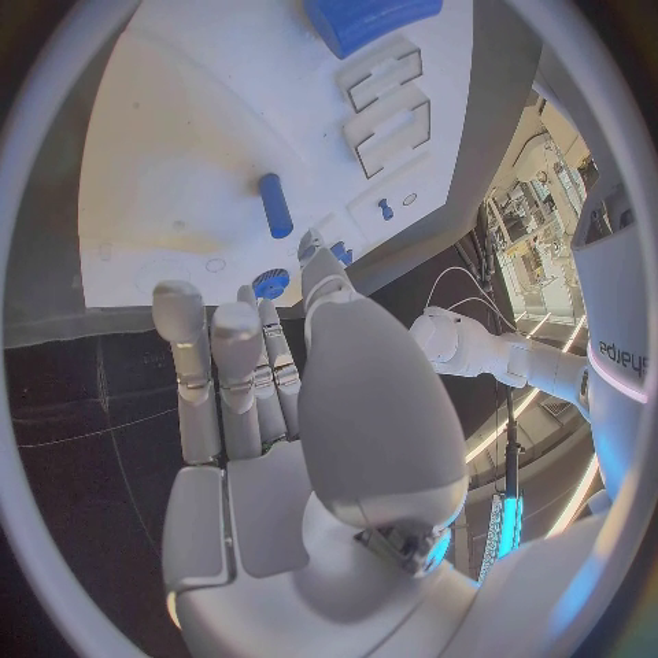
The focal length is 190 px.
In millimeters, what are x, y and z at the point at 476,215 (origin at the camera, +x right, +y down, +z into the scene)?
(471, -276, 405)

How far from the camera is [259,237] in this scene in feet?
0.618

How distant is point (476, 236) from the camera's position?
0.547 metres

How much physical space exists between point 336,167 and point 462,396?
1.079m

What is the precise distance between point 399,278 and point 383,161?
621 millimetres

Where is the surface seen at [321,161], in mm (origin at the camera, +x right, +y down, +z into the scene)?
(-1, -115, 133)

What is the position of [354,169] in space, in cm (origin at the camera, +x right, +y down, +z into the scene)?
(3.1, -12.4, 15.3)

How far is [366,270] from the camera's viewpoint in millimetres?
456

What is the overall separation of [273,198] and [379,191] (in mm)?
139

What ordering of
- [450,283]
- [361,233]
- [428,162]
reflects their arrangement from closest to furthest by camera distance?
[428,162] → [361,233] → [450,283]

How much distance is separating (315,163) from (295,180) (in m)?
0.021

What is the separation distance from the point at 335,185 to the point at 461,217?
0.415m

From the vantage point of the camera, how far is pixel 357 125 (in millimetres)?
103

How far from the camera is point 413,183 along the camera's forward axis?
194 mm

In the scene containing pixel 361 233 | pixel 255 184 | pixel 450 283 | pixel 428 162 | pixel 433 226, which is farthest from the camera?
pixel 450 283

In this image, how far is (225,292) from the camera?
0.254m

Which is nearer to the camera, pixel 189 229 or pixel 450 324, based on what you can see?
pixel 189 229

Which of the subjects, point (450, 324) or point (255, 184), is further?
point (450, 324)

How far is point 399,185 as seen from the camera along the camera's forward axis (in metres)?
0.191

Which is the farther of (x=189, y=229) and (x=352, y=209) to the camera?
(x=352, y=209)

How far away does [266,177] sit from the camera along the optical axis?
0.121 m

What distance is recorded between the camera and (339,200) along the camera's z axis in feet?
0.610

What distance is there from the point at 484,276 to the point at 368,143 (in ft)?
2.399
